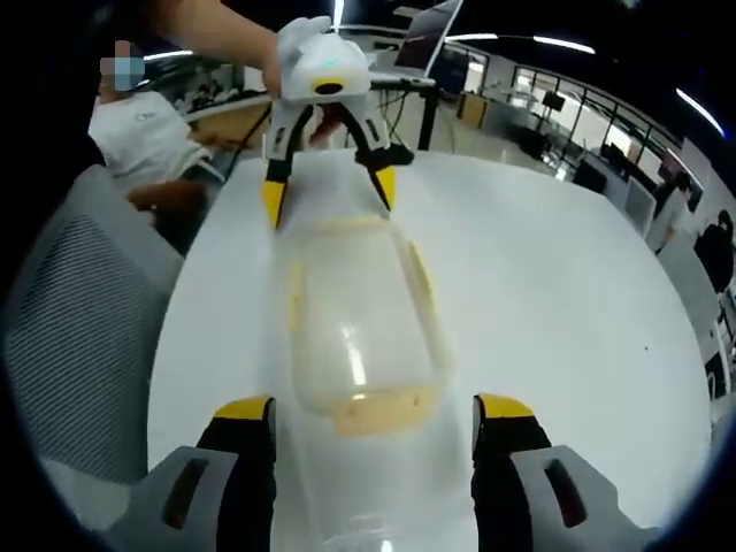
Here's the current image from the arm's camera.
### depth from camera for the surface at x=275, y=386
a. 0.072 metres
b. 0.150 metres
b.

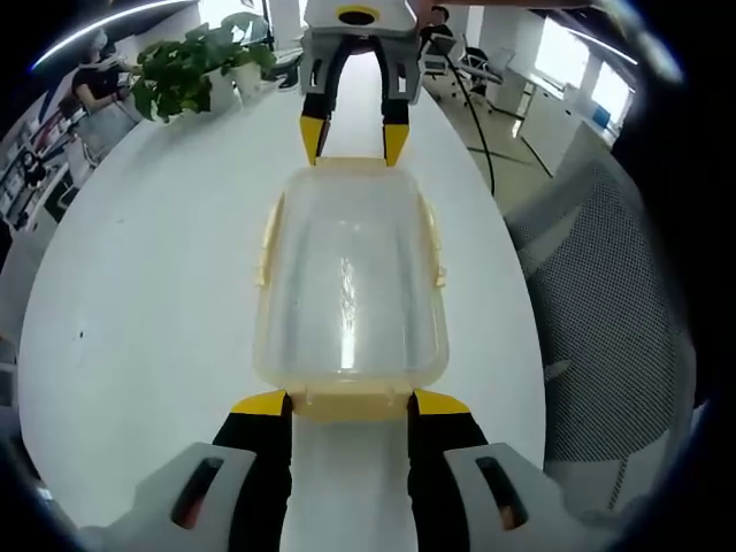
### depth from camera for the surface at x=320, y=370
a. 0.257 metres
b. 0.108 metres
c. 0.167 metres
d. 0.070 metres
c.

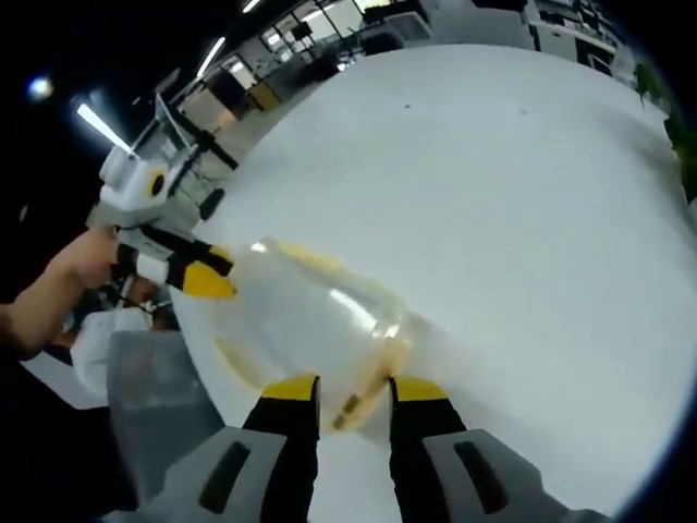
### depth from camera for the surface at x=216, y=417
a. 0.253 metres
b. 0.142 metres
a.

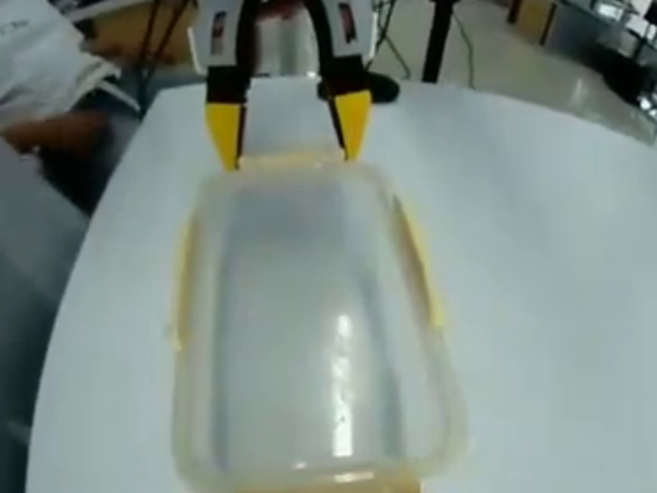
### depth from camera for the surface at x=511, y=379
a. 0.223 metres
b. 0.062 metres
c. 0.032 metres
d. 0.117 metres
a.

